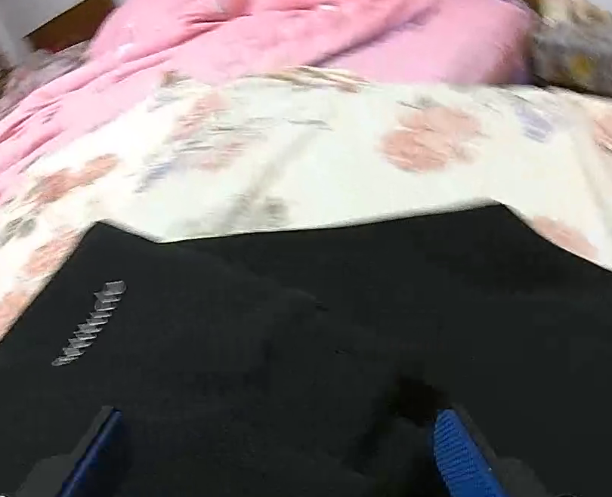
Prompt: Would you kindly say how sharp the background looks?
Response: Blurry and smeared

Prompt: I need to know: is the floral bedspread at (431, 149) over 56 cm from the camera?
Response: Nope

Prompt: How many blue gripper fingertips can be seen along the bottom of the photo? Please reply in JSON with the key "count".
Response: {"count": 2}

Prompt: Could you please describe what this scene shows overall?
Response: A black piece of fabric, possibly a garment, lies across a cream bedspread with a floral pattern. Behind it is a rumpled pink blanket or cover. Two blue gripper fingertips are visible at the bottom edge of the photo.

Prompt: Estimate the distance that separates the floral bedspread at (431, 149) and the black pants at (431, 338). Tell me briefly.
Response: Straight line: 20.2 cm.

